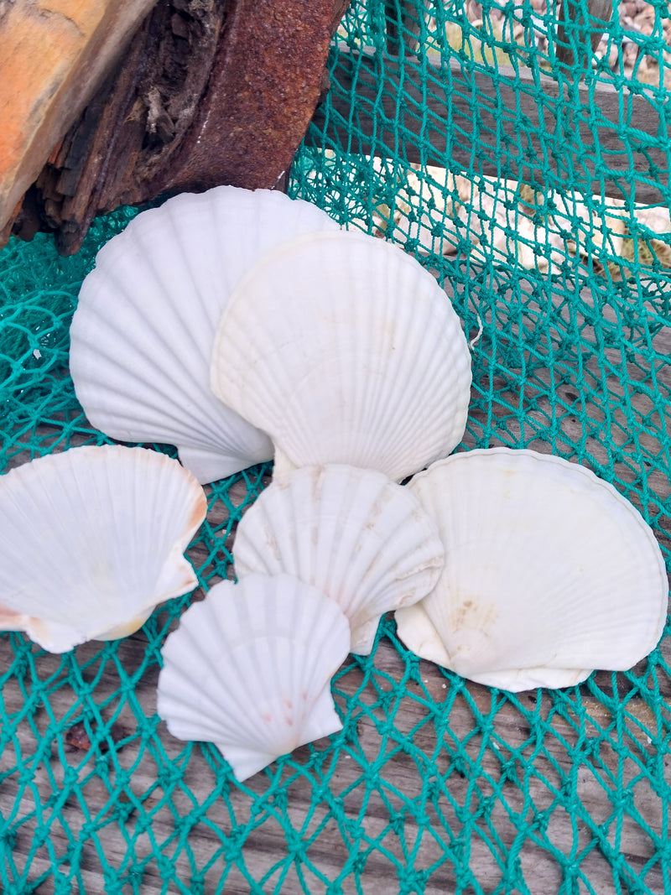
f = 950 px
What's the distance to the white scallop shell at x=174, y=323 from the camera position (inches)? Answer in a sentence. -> The white scallop shell at x=174, y=323 lies at roughly 15.5 inches from the camera.
